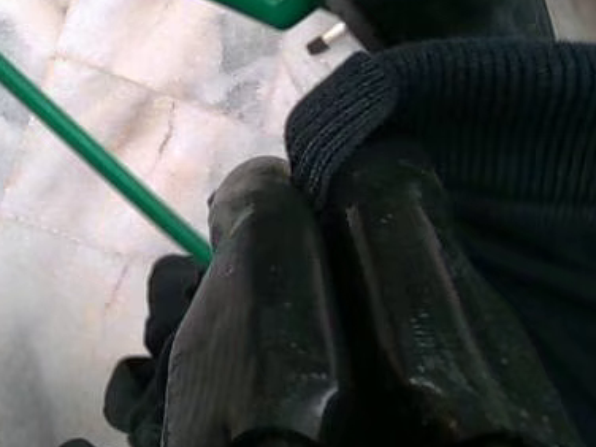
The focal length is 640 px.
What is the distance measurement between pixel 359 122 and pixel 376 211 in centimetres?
1.5

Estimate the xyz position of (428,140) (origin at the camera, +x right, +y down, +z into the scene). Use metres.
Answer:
(0.019, -0.012, 0.095)

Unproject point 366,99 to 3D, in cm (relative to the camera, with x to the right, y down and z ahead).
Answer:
(0.9, -1.6, 8.3)

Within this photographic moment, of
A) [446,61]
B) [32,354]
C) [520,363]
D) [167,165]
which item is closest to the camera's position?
[520,363]

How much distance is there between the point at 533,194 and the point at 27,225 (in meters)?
0.812

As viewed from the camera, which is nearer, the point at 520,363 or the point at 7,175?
the point at 520,363

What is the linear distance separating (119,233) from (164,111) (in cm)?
20.4

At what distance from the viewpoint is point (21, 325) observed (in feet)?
2.542

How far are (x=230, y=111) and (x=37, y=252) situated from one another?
366 mm

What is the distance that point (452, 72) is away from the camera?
0.089 meters

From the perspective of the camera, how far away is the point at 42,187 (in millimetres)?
834

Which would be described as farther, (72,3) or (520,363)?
(72,3)

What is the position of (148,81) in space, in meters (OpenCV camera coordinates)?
(-0.228, -0.216, 0.946)

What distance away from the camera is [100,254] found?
0.843m

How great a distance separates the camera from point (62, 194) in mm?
843

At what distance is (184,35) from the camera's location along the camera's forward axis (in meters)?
0.996

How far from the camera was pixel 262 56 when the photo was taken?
3.430 ft

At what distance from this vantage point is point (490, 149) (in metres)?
0.097

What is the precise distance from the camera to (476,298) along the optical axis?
0.063 meters

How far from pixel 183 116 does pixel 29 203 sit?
0.264 meters

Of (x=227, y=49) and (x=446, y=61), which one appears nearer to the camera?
(x=446, y=61)

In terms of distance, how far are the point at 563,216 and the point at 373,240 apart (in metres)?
0.046

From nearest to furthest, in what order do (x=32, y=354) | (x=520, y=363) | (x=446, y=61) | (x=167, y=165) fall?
(x=520, y=363) → (x=446, y=61) → (x=32, y=354) → (x=167, y=165)
